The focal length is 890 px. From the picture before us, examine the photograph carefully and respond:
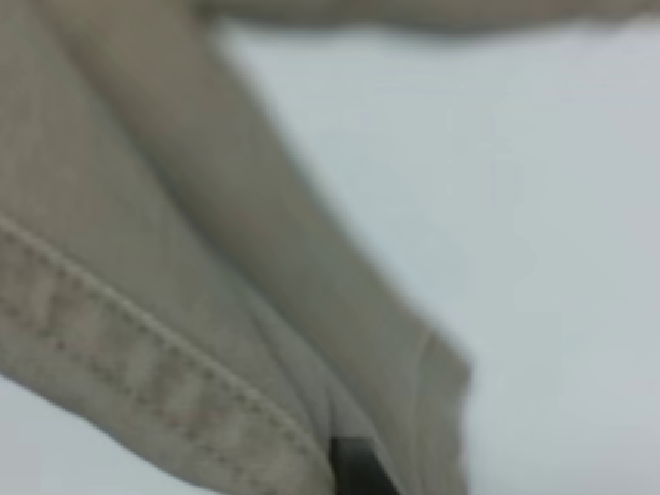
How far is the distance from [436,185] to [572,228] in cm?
5.1

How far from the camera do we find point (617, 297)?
1.070 feet

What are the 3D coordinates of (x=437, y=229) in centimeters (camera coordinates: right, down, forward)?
(3.7, -0.6, 30.9)

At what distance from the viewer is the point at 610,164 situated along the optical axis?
31.6 centimetres

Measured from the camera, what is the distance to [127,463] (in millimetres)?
315

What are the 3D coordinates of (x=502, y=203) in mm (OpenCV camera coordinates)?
(58, -15, 308)

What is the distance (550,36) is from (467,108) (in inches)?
1.44

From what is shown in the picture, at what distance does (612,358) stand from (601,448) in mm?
35

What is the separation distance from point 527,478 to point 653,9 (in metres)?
0.169

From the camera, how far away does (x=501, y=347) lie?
0.318m

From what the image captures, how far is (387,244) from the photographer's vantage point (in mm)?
307

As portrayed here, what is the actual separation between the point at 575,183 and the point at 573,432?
9.1cm

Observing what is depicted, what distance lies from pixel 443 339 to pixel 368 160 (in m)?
0.068

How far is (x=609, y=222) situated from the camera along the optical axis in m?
0.320

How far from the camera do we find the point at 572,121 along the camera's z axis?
0.310 metres

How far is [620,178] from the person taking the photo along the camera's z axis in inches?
12.53

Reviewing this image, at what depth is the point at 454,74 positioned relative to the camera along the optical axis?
0.303 metres

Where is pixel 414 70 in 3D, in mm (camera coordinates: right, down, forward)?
(28, -59, 301)
